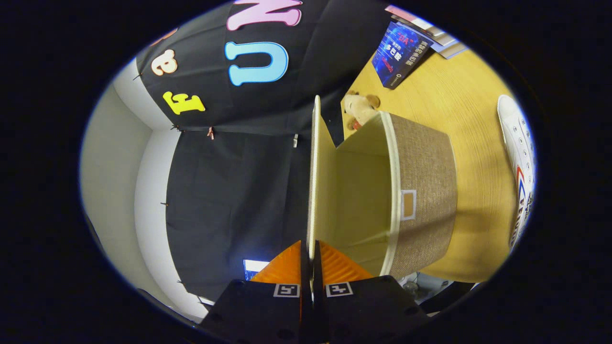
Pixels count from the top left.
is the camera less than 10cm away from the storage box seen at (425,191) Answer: no
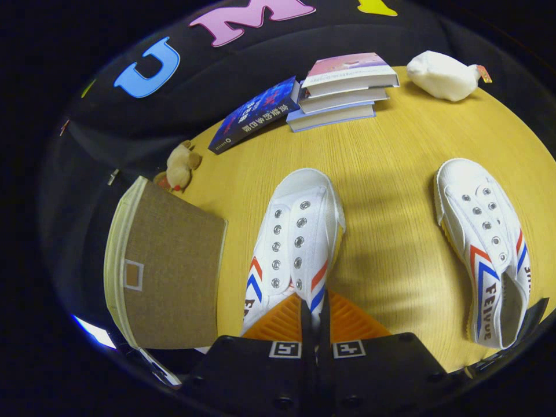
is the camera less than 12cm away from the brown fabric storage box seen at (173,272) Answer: no
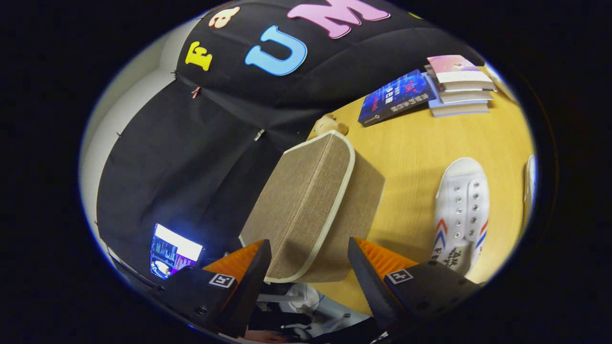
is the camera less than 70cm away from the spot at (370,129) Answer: yes
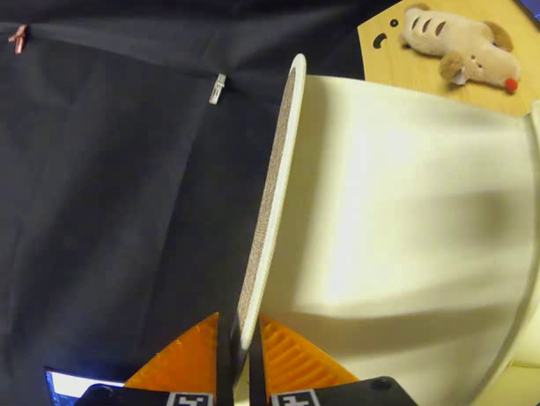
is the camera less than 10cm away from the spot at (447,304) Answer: no
